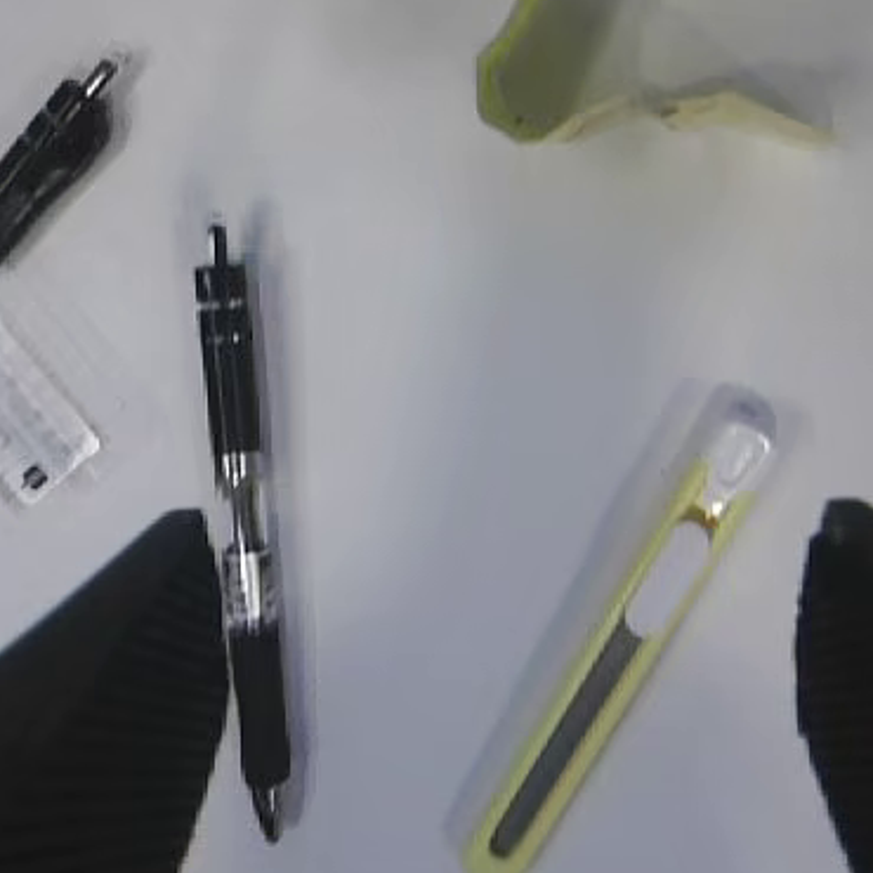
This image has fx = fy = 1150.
Does the hand's line of travel pass the pen seen at column 230, row 345 at a distance of 3.1 centimetres or less? Yes or no? Answer: no
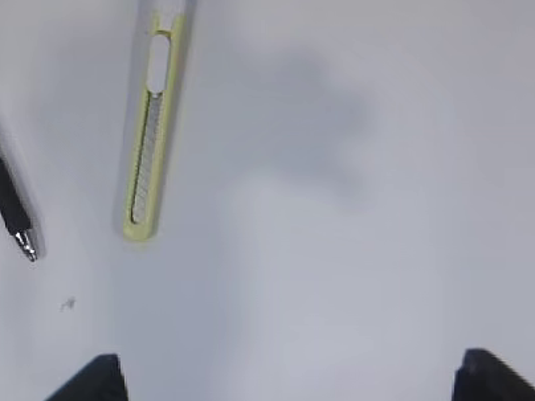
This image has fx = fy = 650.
Does the hand's line of travel pass the slim yellow-green plastic utility knife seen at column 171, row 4 at a distance of 2.9 centimetres or less? Yes or no? Answer: no
